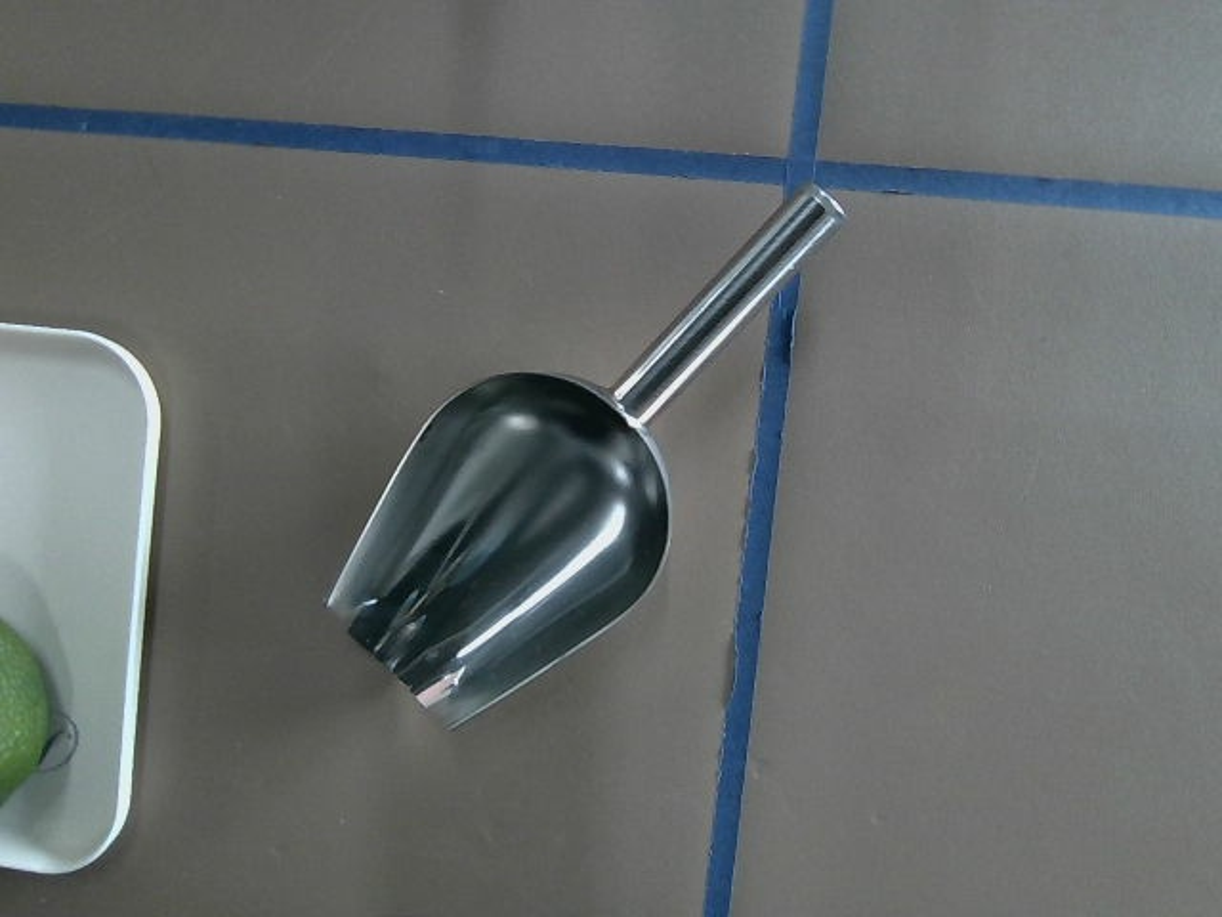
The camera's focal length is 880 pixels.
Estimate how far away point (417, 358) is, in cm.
35.1
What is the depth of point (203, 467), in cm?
36.1
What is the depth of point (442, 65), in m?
0.344
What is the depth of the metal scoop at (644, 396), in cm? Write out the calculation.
Actual size ~ 23.3 cm
Edges: (382, 660), (837, 204)
Size in pixels = sqrt((837 - 382)**2 + (660 - 204)**2) = 644 px
Distance = focal length * actual size / size in pixels = 880 * 23.3 / 644 = 31.8 cm
